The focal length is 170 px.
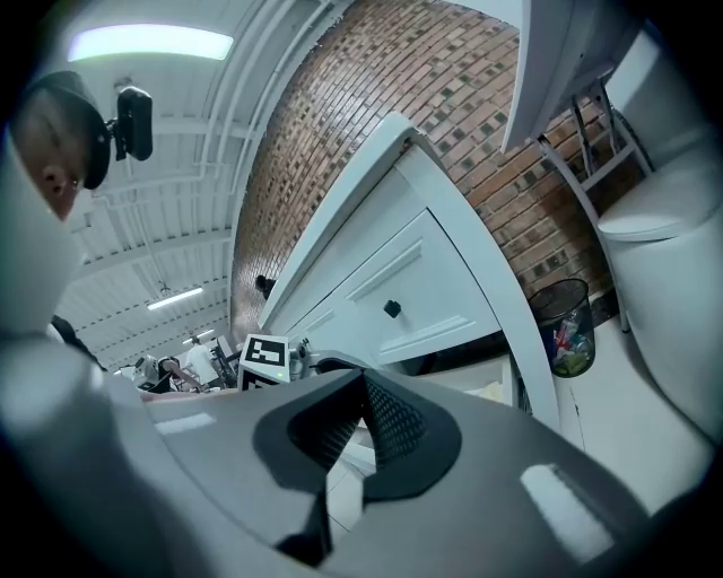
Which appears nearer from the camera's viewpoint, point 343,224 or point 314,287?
point 343,224

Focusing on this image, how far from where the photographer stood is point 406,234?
10.41 inches

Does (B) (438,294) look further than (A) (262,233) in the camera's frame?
No

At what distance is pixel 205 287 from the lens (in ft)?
9.989

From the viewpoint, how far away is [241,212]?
1.926m

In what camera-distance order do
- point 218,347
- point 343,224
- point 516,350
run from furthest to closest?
point 218,347 → point 343,224 → point 516,350

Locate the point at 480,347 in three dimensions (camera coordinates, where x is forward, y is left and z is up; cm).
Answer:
(62.9, -50.6, -26.2)

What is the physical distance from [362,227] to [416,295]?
0.161 metres

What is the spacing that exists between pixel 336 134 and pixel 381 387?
1.165m

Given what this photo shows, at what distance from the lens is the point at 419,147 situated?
0.207m

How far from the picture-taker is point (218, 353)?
318.0 centimetres

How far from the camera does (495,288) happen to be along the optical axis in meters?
0.205

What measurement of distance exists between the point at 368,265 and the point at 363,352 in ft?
0.758

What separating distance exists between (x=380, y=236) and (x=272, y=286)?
1161 mm

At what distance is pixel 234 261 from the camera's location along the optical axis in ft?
8.777

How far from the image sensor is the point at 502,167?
0.436 metres

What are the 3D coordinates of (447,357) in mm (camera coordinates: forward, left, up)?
(566, -312, -261)
